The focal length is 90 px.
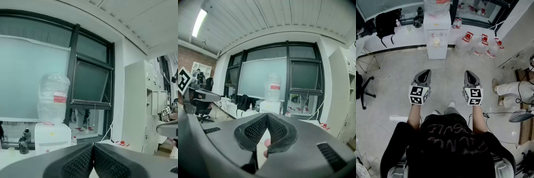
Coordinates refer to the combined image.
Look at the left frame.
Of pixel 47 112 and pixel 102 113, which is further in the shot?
pixel 102 113

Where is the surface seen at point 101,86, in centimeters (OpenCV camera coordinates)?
(26.9, -5.6, 180.2)

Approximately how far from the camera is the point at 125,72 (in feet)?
5.16

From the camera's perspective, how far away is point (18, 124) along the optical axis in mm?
1037

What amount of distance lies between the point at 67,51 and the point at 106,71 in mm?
909

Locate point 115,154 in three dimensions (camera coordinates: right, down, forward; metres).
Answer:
(0.026, 0.064, 0.069)

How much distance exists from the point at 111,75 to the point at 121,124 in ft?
3.35

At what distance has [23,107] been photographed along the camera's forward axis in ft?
3.40

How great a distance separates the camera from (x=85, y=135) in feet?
5.30

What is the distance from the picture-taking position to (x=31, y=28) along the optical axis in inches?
48.35

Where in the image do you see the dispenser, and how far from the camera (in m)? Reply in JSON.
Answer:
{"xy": [51, 136], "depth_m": 0.601}

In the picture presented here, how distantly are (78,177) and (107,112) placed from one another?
1.79m

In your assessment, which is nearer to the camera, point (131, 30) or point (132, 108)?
point (132, 108)

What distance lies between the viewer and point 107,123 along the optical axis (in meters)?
1.70

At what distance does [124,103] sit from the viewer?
4.815 feet

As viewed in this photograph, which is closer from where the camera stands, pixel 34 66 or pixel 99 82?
pixel 34 66

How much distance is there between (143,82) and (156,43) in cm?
181.9

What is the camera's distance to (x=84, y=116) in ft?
5.65
